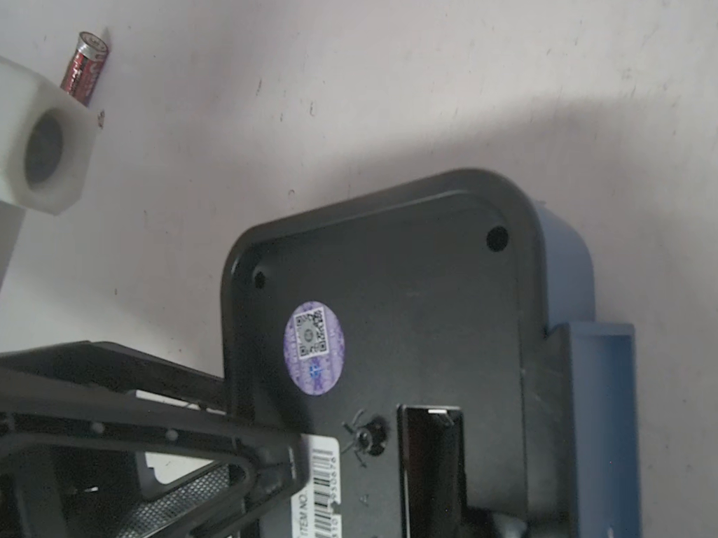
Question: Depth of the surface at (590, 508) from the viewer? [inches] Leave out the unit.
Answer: 3.0

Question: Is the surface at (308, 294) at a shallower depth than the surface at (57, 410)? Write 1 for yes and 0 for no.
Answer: 0

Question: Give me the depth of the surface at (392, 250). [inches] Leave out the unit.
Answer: 4.3

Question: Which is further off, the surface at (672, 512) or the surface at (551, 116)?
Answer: surface at (551, 116)

